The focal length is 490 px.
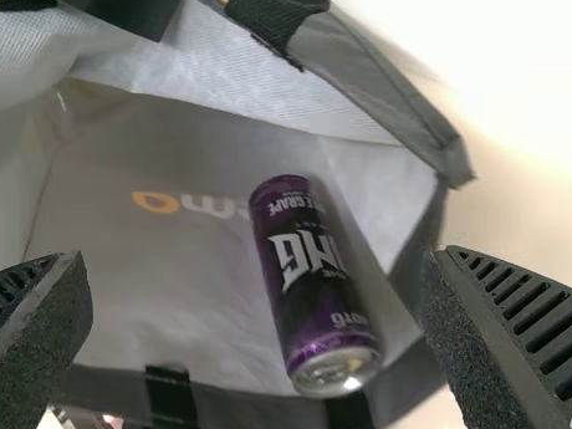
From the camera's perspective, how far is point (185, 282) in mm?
332

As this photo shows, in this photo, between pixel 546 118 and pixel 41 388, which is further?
pixel 546 118

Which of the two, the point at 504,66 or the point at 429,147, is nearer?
the point at 429,147

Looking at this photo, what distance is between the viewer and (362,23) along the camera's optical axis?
487mm

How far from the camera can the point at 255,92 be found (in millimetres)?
218

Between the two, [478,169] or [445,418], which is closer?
[445,418]

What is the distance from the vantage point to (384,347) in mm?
293

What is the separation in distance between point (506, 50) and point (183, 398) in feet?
1.160

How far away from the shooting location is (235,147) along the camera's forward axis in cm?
45.1

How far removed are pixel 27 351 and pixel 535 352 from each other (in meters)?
0.087

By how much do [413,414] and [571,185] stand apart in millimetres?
221

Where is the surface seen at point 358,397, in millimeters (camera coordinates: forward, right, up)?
(298, 45, -113)

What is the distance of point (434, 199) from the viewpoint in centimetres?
20.0

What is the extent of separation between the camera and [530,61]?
38.4 centimetres

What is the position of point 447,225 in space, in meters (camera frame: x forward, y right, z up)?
(0.384, 0.127, -0.009)

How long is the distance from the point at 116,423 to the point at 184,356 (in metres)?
0.108

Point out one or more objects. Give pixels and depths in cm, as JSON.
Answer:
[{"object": "can", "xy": [312, 277], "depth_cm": 29.8}]

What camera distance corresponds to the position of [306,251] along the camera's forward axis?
0.313 meters
